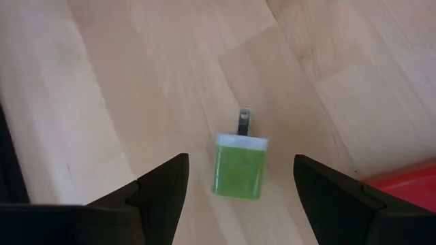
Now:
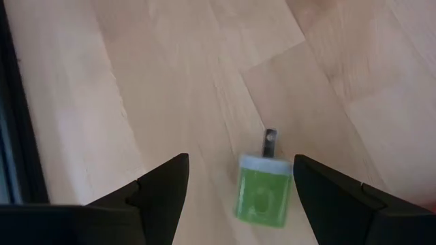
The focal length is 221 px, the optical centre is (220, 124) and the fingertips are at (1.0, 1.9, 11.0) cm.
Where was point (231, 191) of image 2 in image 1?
[209, 169]
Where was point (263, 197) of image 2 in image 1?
[240, 172]
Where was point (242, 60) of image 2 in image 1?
[217, 45]
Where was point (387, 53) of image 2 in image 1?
[352, 35]
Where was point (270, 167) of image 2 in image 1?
[246, 143]
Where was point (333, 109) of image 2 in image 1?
[303, 88]
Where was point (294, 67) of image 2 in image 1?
[267, 49]
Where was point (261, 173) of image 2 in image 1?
[238, 149]
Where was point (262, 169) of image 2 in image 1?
[238, 145]
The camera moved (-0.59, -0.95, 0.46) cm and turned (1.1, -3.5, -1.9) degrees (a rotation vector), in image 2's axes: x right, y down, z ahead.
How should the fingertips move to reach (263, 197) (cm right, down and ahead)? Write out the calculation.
Same point in image 1: (240, 172)
Lens distortion: small
Without the rotation = (240, 172) rotated by (-1.1, 3.5, 1.9) degrees = (252, 178)
Shift in y = 178 − 197 = -19 px
Pixels from centre = 178 − 124 = 54 px
Depth = (focal length × move down − pixels from centre × move ahead) ÷ shift = (221 × (-0.95) − 54 × 0.46) ÷ (-19) = (-209.95 − 24.84) ÷ (-19) = -234.79 ÷ (-19) = 12.4 cm
Right of the camera = (x − centre x) × depth ÷ focal length = (263 − 220) × 12.4 ÷ 221 = 2.4 cm
Down from the camera = (y − centre y) × depth ÷ focal length = (197 − 124) × 12.4 ÷ 221 = 4.1 cm
From the fingertips = (right, down, depth) − fingertips = (2.4, 4.1, 12.4) − (1.0, 1.9, 11.0) = (1.4, 2.2, 1.4) cm
Would closing now pinch that exact spot? no
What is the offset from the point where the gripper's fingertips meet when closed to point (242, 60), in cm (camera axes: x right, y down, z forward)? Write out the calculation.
Same point in image 1: (217, 45)
Lens distortion: small, but the parallax is too slight for a reliable depth
Depth ≈ 15.7 cm
Right of the camera = (x − centre x) × depth ÷ focal length = (242 − 220) × 15.7 ÷ 221 = 1.6 cm
Down from the camera = (y − centre y) × depth ÷ focal length = (60 − 124) × 15.7 ÷ 221 = -4.5 cm
From the fingertips = (right, down, depth) − fingertips = (1.6, -4.5, 15.7) − (1.0, 1.9, 11.0) = (0.6, -6.4, 4.7) cm
Would closing now pinch that exact spot? no
